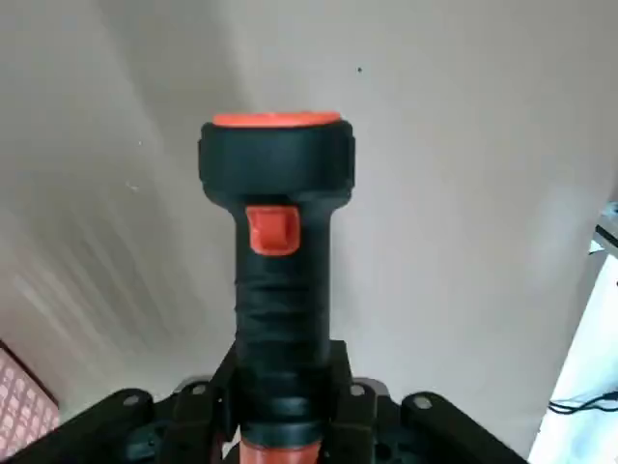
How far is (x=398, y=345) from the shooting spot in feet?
1.667

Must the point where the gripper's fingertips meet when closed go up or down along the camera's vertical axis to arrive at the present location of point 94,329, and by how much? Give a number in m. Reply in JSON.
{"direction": "down", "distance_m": 0.055}

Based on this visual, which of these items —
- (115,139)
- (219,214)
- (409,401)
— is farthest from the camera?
(219,214)

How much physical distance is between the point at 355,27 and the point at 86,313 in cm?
39.6

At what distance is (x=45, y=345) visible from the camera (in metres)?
0.433

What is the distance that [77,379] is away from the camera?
474mm

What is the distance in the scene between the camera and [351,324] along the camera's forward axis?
0.473 metres

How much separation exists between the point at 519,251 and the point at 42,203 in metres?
0.501

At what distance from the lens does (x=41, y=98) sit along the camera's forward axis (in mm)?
284

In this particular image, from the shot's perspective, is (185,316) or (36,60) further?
(185,316)

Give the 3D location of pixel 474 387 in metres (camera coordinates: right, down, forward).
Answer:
(0.261, 0.238, 0.593)

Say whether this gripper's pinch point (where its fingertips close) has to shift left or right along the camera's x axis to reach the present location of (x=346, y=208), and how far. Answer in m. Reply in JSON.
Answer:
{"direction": "right", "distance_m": 0.044}

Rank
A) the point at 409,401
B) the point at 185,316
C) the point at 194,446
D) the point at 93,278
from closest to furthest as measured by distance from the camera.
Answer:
the point at 194,446 < the point at 409,401 < the point at 93,278 < the point at 185,316

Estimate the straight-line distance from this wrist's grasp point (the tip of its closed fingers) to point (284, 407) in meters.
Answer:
0.036

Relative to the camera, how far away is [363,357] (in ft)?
1.682

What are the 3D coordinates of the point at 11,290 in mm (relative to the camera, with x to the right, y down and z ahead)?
(-309, 55, 383)

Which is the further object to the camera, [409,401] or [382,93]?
[382,93]

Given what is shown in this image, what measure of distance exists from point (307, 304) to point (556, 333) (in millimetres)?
566

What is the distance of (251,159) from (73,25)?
249 mm

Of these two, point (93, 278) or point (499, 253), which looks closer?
point (93, 278)

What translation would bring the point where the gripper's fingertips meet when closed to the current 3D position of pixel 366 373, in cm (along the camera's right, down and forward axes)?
(8.8, 14.4, 38.0)

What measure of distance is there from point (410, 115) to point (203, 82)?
17.7 cm

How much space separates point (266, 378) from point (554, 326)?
1.821ft

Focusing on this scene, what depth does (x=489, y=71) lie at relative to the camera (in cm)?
31.5

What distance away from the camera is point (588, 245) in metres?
0.447

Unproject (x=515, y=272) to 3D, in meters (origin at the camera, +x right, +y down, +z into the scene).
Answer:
(0.251, 0.043, 0.458)

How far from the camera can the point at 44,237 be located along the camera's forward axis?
1.157 ft
